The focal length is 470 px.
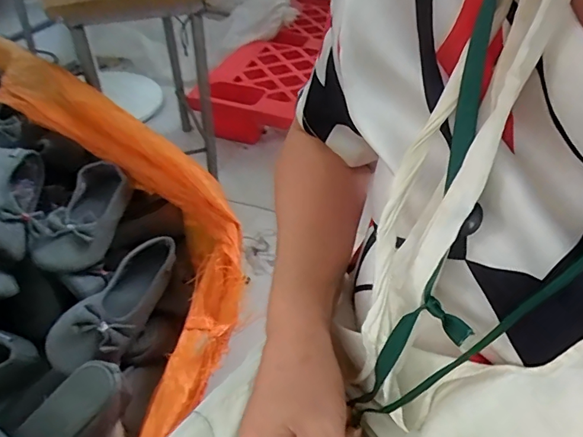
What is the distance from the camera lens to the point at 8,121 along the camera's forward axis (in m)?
0.89

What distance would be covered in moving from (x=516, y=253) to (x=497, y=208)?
0.02 metres

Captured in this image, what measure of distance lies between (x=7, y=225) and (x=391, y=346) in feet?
2.15

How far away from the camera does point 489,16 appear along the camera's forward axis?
7.11 inches

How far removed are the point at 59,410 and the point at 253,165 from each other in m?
0.92

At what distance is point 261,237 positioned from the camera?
43.81 inches

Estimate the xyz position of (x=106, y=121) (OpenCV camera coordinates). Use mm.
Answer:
(-333, -176, 852)

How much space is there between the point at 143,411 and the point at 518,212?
0.60 meters

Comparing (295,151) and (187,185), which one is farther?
(187,185)

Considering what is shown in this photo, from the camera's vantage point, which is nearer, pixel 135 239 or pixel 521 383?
pixel 521 383

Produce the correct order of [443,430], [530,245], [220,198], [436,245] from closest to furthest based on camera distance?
[530,245] → [436,245] → [443,430] → [220,198]

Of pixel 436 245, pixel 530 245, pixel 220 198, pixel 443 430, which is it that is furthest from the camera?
pixel 220 198

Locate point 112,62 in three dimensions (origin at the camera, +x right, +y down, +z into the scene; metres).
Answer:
(-0.680, -0.595, 1.796)

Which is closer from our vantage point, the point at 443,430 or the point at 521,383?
the point at 521,383

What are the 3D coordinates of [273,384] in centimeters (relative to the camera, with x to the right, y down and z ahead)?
(-1.0, 9.7, 27.4)

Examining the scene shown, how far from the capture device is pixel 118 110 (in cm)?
84.6

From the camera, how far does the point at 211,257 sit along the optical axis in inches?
26.96

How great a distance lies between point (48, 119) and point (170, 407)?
626mm

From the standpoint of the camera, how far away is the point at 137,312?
2.259 feet

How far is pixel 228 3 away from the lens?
1665 millimetres

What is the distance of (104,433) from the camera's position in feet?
1.99

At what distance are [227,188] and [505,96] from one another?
1.19 m

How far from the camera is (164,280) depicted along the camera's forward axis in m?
0.73
